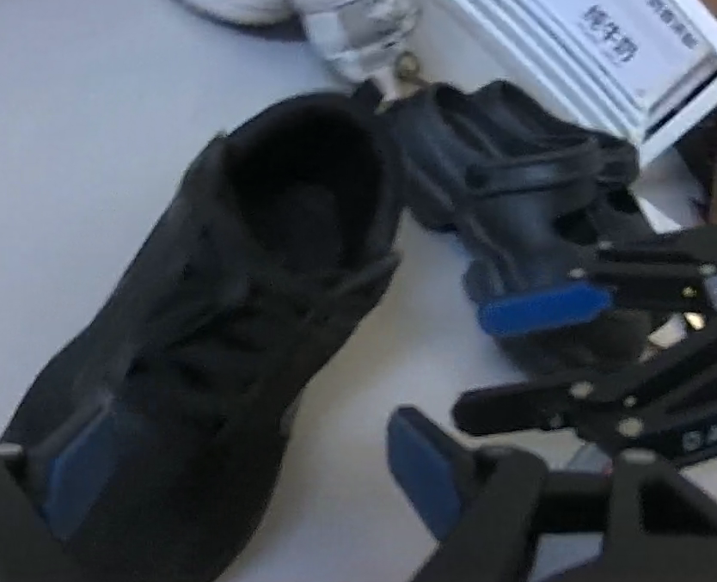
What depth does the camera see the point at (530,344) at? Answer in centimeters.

41

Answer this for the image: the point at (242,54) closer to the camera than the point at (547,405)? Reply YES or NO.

NO

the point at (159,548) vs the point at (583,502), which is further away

point at (159,548)

